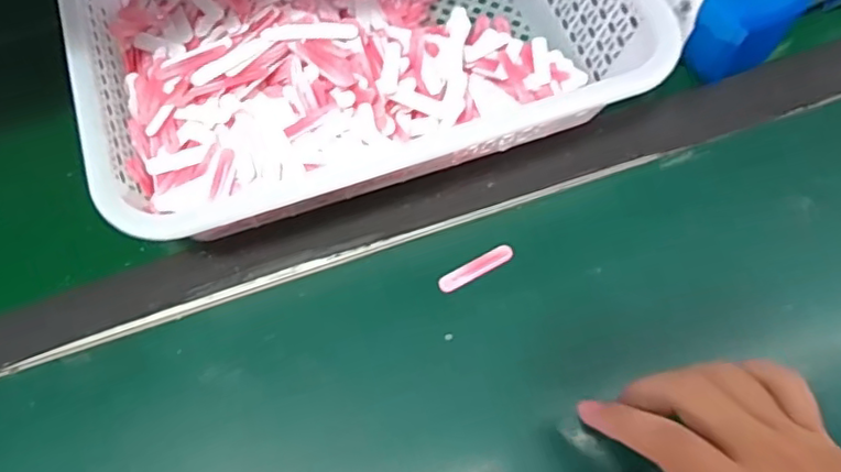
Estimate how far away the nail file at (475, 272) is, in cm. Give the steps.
Endpoints: (439, 289), (513, 249)
Real size ~ 5.3 cm
Size in pixels = sqrt((513 - 439)**2 + (289 - 249)**2) = 84 px
Focal length ~ 660 px
Distance from the camera = focal length * real size / size in pixels = 660 * 5.3 / 84 = 41.6 cm
